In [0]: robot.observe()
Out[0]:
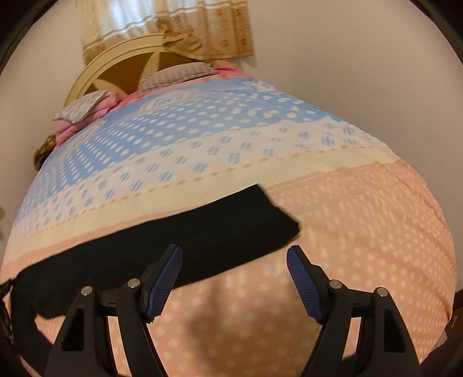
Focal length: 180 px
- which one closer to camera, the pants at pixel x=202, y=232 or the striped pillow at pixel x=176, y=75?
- the pants
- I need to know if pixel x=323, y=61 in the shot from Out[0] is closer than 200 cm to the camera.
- yep
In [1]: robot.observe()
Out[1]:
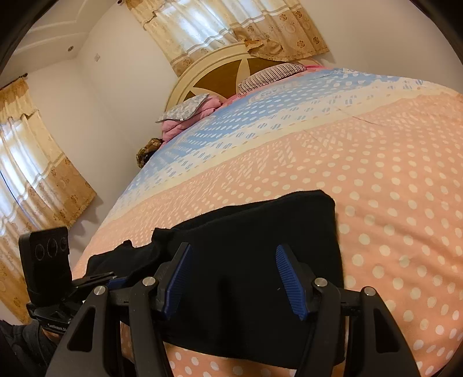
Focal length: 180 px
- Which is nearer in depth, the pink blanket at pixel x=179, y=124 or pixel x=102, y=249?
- pixel x=102, y=249
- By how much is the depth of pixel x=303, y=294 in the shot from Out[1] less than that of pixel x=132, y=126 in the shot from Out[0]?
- 53.9 cm
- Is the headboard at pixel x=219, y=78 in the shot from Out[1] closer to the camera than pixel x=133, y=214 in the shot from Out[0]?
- nope
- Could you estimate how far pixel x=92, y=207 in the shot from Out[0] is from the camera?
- around 32.6 cm
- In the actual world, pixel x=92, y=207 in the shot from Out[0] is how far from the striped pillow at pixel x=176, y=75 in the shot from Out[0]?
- around 121.2 cm
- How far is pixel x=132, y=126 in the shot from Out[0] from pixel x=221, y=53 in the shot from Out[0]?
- around 126.4 cm
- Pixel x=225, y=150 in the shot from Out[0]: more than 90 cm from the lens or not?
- nope
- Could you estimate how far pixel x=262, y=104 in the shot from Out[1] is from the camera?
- around 72.1 cm
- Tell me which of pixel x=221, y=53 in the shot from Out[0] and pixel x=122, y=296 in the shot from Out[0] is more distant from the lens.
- pixel x=221, y=53 in the shot from Out[0]
